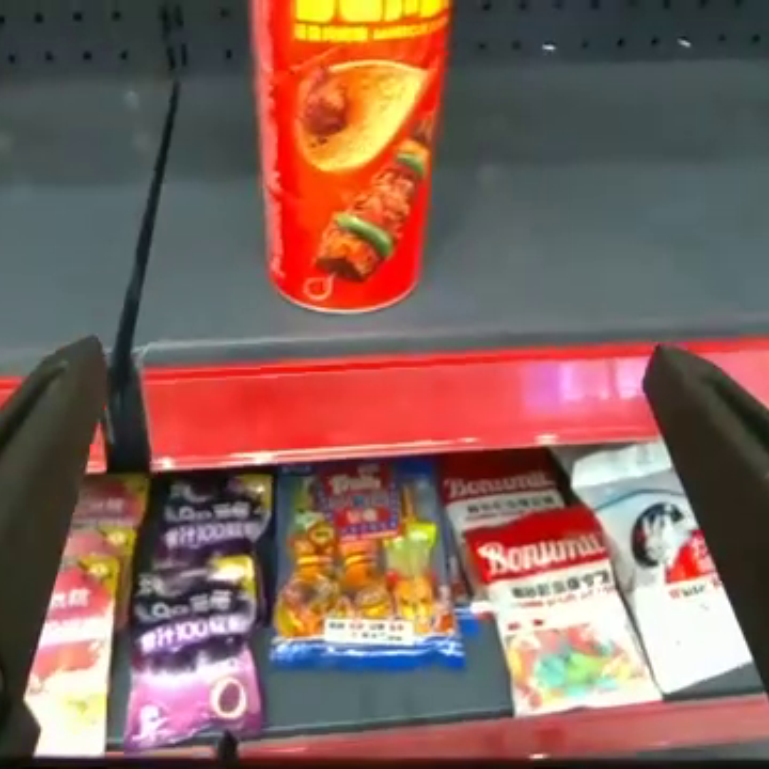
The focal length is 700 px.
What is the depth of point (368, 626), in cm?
58.1
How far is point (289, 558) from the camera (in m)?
0.623
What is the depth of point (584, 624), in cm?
59.4
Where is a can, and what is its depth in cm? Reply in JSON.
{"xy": [351, 54], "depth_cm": 21.4}
